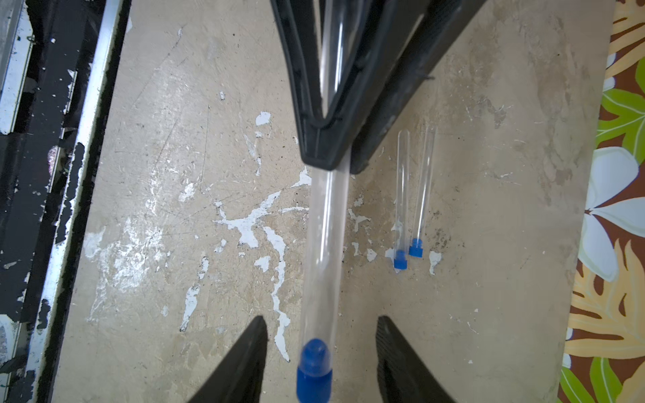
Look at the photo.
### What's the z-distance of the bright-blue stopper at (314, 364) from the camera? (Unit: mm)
90 millimeters

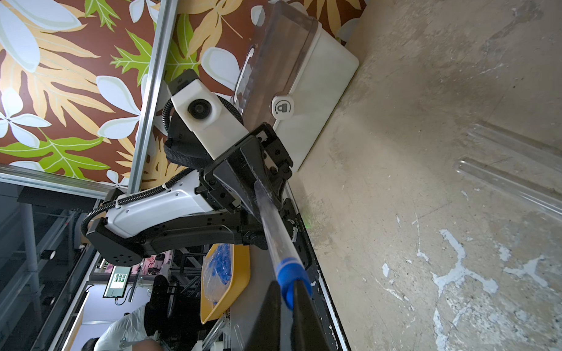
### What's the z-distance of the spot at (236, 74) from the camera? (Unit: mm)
575 millimeters

